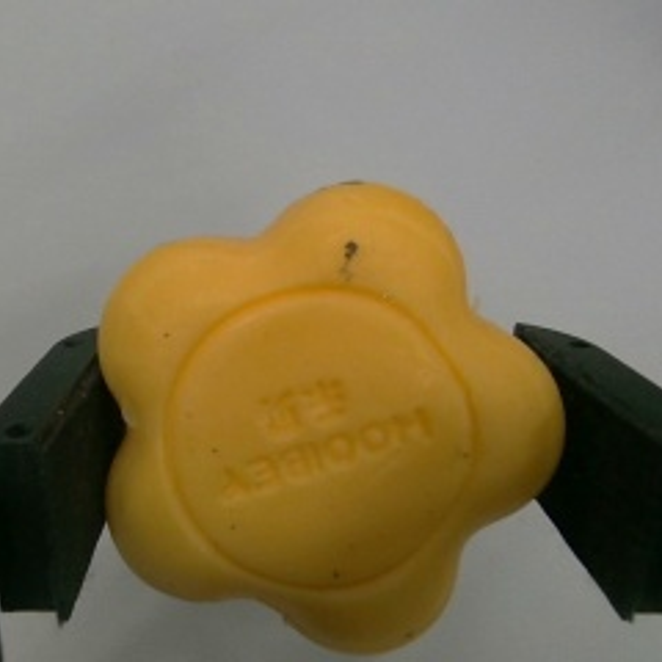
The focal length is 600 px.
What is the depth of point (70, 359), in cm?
8.3
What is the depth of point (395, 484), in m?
0.069
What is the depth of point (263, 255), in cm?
6.9
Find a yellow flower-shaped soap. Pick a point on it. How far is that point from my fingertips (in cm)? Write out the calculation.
Where the fingertips would meet: pixel (305, 371), depth ≈ 11.4 cm
Yellow flower-shaped soap: pixel (346, 412), depth ≈ 6.8 cm
Ahead = object depth - fingertip depth = 6.8 - 11.4 = -4.6 cm
Right of the fingertips ≈ 0.1 cm
Down from the fingertips ≈ 0.2 cm
Total distance = sqrt(ahead^2 + right^2 + down^2) = sqrt((-4.6)^2 + 0.1^2 + 0.2^2) = 4.6 cm
